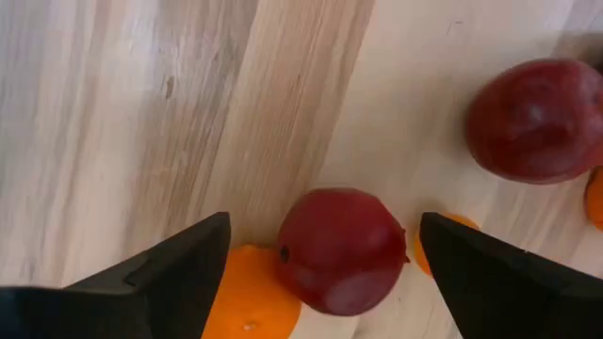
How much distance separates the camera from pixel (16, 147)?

11.2 cm

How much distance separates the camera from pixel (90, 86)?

11.1 cm

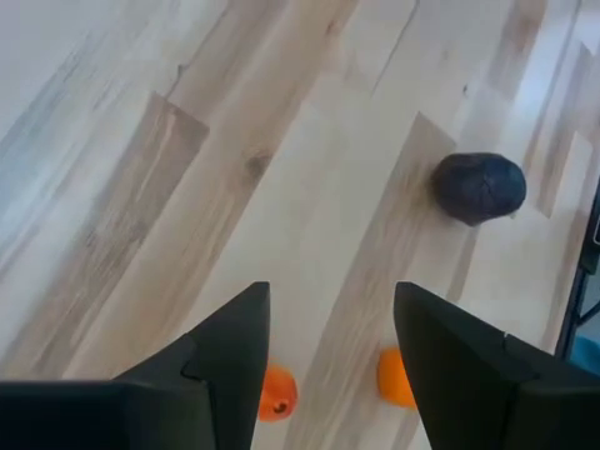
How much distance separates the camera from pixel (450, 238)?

33.1 cm

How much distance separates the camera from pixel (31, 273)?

21.2 cm

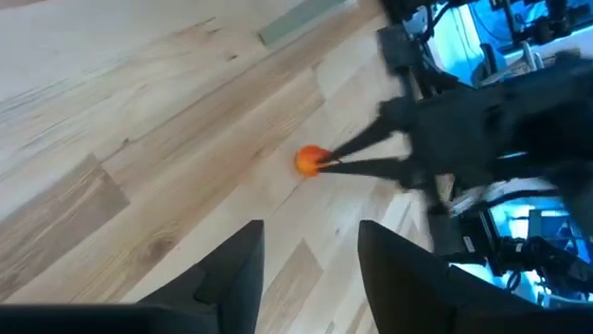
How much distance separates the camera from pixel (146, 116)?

24.4 cm

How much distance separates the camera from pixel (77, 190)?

20.2 cm

